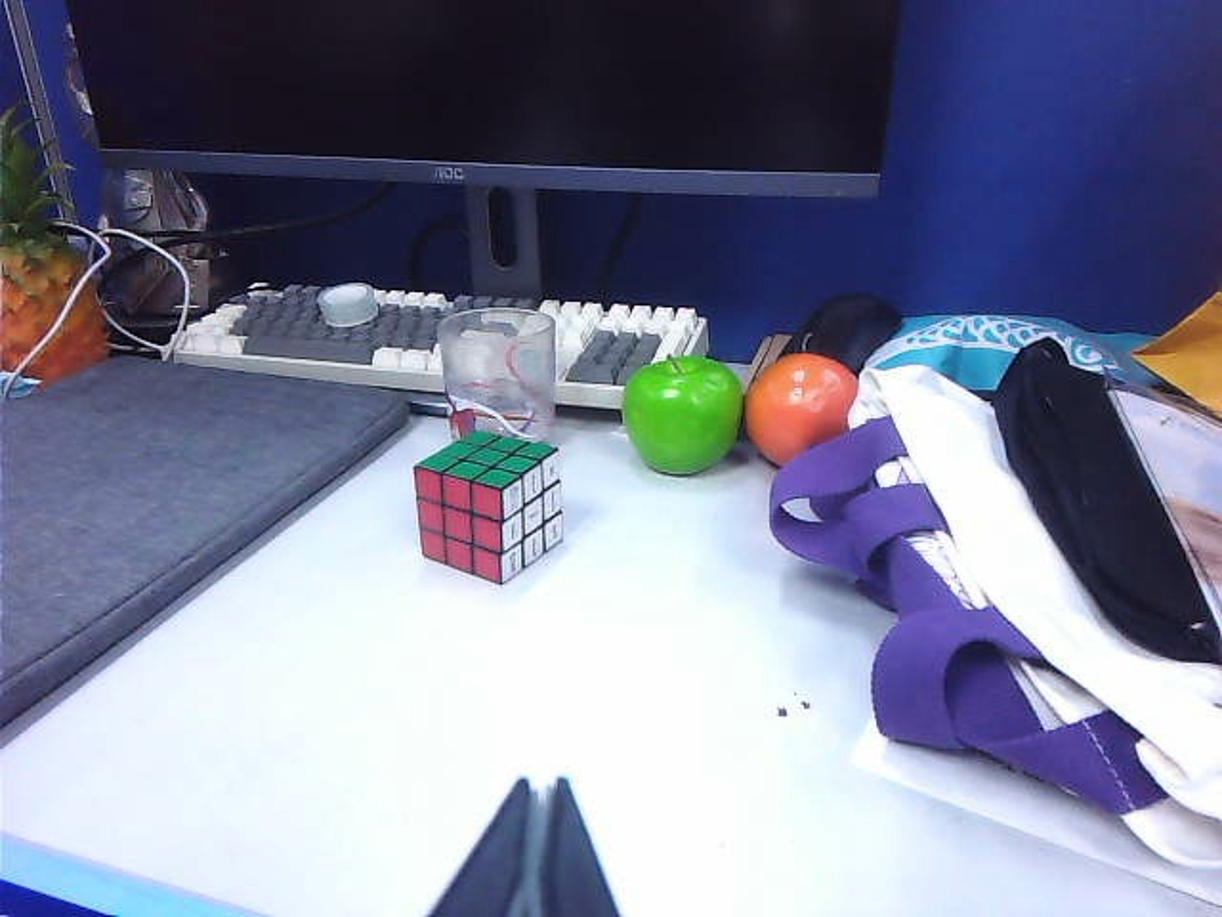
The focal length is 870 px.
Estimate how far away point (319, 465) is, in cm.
54.1
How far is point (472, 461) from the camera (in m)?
0.46
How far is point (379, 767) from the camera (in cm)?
33.6
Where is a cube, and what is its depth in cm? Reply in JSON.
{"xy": [485, 488], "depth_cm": 43.4}
